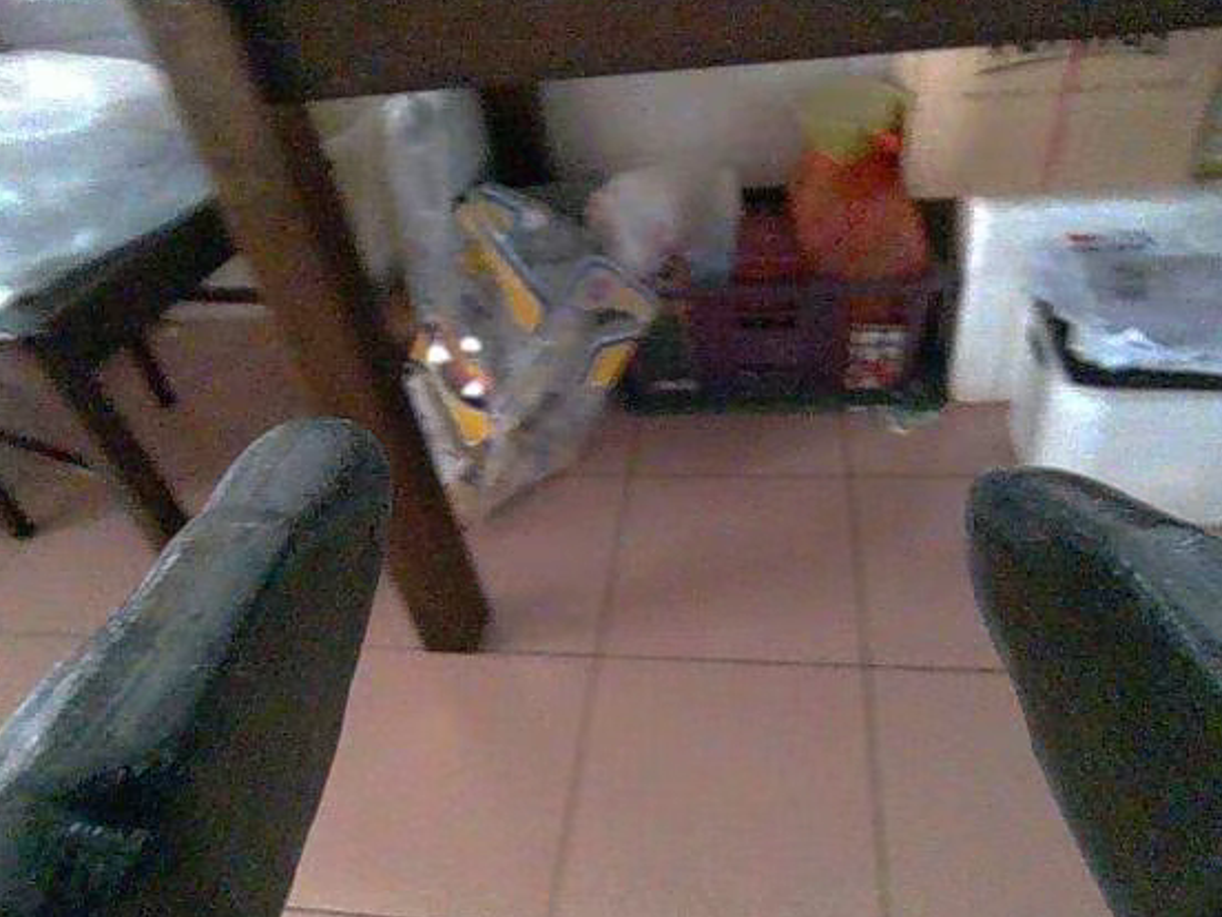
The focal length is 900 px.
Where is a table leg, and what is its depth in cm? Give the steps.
Position in the image: (277, 198)
Opposite edges: (284, 331), (370, 294)
Size in pixels = sqrt((370 - 284)^2 + (331 - 294)^2) = 94 px
Physical size: about 6.8 cm
Distance = focal length * physical size / size in pixels = 900 * 6.8 / 94 = 65.1 cm
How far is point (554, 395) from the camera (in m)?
1.010
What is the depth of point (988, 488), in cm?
10.0
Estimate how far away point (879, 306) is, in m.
1.083
